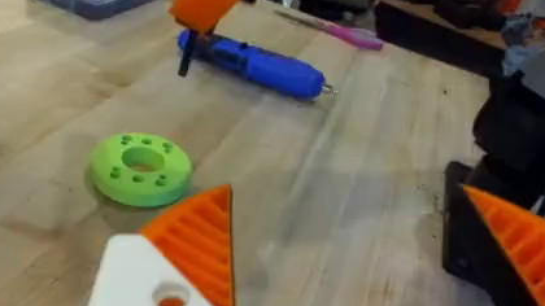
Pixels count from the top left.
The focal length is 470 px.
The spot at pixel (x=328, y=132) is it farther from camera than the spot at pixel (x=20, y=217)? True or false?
true
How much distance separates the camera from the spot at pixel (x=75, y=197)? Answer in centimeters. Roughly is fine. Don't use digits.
thirty-eight centimetres
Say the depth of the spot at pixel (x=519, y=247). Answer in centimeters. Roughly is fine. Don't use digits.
fourteen centimetres
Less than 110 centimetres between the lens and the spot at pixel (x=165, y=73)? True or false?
true
